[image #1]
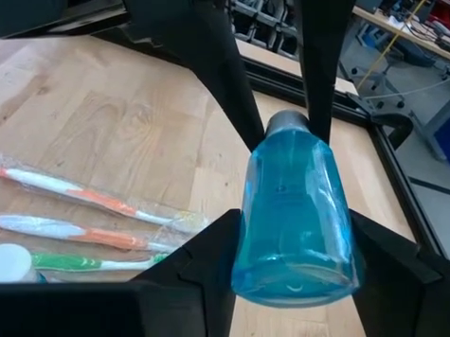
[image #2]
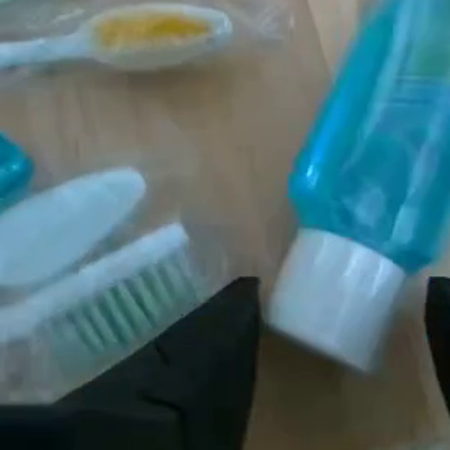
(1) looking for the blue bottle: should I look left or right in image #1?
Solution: Right.
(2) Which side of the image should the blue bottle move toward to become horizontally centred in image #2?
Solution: Left.
